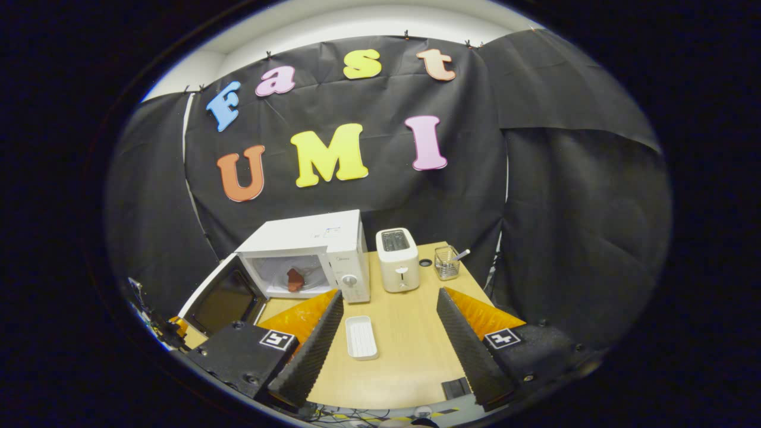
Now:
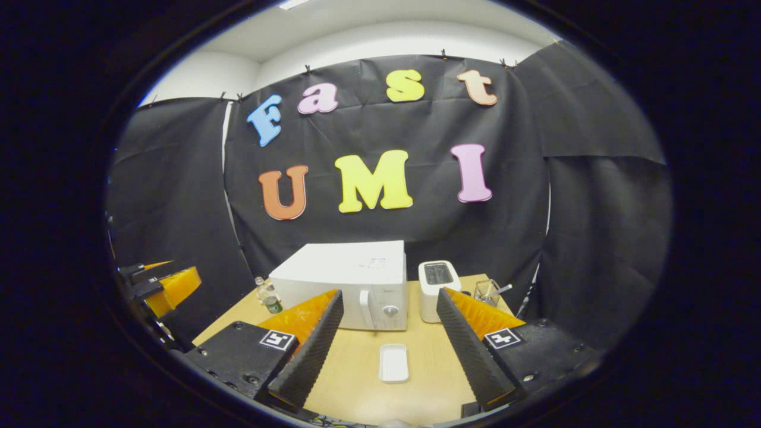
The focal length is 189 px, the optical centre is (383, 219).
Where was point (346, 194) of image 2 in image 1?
[302, 169]
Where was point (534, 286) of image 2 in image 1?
[498, 255]
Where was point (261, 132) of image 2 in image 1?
[220, 118]
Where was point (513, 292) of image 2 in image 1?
[476, 259]
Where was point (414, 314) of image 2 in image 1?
[376, 284]
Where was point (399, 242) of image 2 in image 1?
[355, 212]
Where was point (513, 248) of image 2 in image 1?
[473, 216]
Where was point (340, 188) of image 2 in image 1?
[297, 164]
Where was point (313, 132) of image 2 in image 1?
[270, 112]
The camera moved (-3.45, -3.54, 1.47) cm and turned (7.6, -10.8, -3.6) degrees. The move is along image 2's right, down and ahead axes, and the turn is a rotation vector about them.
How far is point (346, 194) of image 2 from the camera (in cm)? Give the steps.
Same point in image 1: (302, 169)
Lens distortion: too large to triangulate
Depth ≈ 91.3 cm
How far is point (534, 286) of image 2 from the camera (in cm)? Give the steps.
Same point in image 1: (498, 255)
Lens distortion: too large to triangulate
Depth ≈ 86.6 cm
